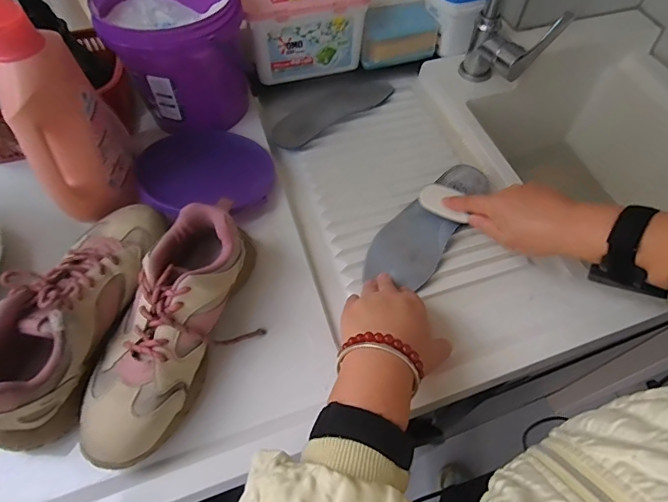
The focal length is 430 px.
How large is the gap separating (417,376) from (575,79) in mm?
652

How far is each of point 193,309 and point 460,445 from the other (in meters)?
1.143

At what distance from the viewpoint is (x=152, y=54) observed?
0.471 m

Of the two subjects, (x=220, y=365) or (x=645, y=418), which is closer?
(x=645, y=418)

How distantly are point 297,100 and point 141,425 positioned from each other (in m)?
0.498

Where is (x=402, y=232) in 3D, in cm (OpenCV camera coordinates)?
(8.2, -2.2, 50.2)

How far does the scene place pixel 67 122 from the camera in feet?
1.397

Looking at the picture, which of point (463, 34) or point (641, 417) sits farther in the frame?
point (463, 34)

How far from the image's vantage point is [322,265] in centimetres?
50.1

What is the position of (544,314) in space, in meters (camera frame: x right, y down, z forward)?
(0.229, 0.069, 0.454)

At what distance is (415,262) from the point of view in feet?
1.575

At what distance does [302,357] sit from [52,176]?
297mm

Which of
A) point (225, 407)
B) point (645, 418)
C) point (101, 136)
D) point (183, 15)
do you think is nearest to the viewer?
point (645, 418)

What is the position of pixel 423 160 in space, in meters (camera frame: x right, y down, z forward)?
(0.127, -0.129, 0.595)

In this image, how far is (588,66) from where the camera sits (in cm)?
67.4

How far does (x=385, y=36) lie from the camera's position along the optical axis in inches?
25.56

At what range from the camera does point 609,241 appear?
0.351m

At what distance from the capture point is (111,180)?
48.7 cm

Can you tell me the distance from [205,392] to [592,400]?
47.21 inches

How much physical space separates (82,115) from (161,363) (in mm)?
264

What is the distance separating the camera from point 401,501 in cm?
23.4

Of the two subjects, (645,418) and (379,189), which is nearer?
(645,418)

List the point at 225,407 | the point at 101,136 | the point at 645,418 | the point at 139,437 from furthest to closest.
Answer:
the point at 101,136 > the point at 225,407 > the point at 139,437 > the point at 645,418
